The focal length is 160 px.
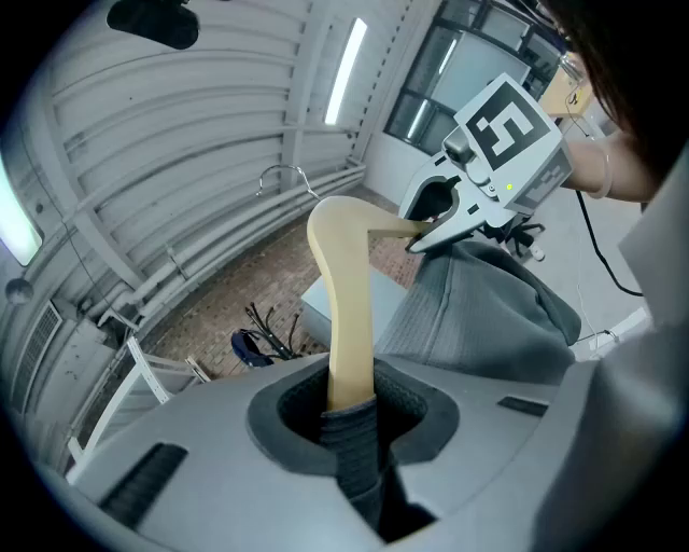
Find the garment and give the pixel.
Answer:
(486, 314)

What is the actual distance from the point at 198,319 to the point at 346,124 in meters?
3.363

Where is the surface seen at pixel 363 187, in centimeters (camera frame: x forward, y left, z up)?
(336.5, -40.5, 195.9)

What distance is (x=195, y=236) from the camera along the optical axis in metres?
1.286

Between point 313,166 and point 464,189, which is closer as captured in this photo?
point 464,189

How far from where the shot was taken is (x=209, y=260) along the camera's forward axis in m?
1.187

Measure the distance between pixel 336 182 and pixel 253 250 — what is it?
5.666ft

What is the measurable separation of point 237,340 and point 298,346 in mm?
600

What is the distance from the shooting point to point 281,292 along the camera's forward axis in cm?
149.1

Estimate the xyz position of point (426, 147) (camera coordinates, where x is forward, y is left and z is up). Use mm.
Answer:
(2492, -1591, 2487)

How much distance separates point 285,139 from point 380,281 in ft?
6.312

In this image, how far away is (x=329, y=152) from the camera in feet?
7.767

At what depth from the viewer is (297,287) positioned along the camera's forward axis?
1577mm

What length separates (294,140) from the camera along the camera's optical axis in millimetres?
1505

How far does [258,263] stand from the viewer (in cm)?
159.4

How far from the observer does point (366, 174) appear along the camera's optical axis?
10.542 feet

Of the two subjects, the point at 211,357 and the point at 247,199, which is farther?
the point at 247,199

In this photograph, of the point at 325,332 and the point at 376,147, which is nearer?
the point at 325,332
